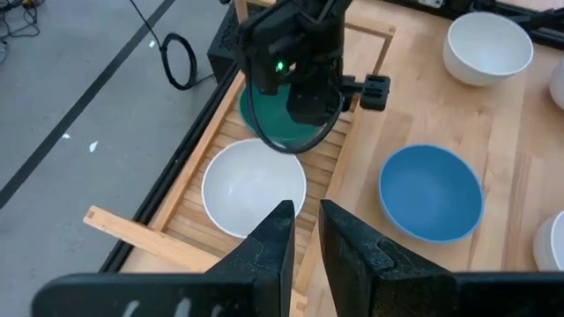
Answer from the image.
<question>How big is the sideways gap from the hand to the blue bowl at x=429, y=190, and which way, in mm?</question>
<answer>Right by 229 millimeters</answer>
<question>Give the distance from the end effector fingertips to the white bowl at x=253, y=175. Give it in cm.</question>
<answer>36.0 centimeters</answer>
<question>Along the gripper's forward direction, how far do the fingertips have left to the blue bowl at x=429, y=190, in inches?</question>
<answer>13.0 inches</answer>
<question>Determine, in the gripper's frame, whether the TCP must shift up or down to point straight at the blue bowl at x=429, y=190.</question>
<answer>Down</answer>
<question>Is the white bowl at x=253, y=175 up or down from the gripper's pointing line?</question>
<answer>Down</answer>
